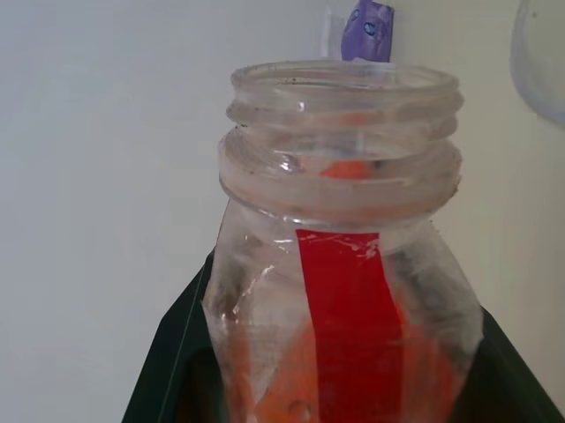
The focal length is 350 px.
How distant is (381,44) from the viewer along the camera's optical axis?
0.545 metres

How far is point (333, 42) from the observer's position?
57.2 cm

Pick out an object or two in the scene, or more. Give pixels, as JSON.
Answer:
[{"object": "red label strip", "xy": [343, 290]}]

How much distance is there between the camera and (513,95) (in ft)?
0.916

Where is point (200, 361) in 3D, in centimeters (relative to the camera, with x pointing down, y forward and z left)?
(2.7, 6.2, 1.5)

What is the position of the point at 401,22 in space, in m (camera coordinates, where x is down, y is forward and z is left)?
(-0.295, 0.533, -0.182)

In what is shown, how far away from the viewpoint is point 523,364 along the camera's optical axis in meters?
0.065

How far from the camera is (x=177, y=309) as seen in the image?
70mm

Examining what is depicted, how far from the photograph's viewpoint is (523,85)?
0.272 meters

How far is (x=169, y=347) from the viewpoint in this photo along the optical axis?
6.3 cm

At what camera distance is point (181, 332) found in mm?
66
